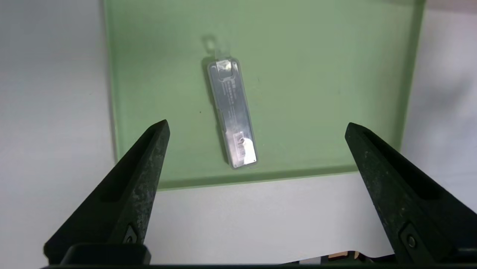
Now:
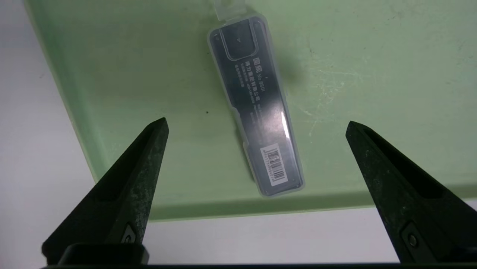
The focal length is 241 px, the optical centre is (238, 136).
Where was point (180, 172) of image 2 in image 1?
[177, 154]
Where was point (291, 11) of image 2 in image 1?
[250, 59]
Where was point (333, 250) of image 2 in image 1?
[277, 218]
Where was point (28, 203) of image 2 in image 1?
[48, 180]
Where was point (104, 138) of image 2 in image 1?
[128, 126]
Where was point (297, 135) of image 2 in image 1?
[253, 129]
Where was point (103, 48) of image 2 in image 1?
[142, 67]
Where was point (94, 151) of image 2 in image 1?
[117, 136]
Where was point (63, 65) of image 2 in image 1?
[112, 75]
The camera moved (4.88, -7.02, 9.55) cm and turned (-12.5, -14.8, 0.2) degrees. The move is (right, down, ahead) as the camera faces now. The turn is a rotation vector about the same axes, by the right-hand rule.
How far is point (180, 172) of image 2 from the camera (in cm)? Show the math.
Same point in image 1: (177, 154)
Lens distortion: small
With the camera's turn undone = (177, 154) rotated by (12.5, 14.8, -0.2) degrees = (241, 101)
Disparity in y = 101 - 172 = -71 px
Pixels from centre = 101 - 136 = -35 px
Depth = (focal length * move down - pixels from centre * move ahead) / disparity = (241 * (-7.02) - (-35) * 9.55) / (-71) = (-1691.82 - (-334.25)) / (-71) = -1357.57 / (-71) = 19.1 cm
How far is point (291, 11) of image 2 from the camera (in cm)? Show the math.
Same point in image 1: (250, 59)
Lens distortion: small
With the camera's turn undone = (250, 59) rotated by (12.5, 14.8, -0.2) degrees = (319, -11)
Disparity in x = 319 - 291 = 28 px
Pixels from centre = 319 - 238 = 81 px
Depth = (focal length * move right - pixels from centre * move ahead) / disparity = (241 * 4.88 - 81 * 9.55) / 28 = (1176.08 - 773.55) / 28 = 402.53 / 28 = 14.4 cm
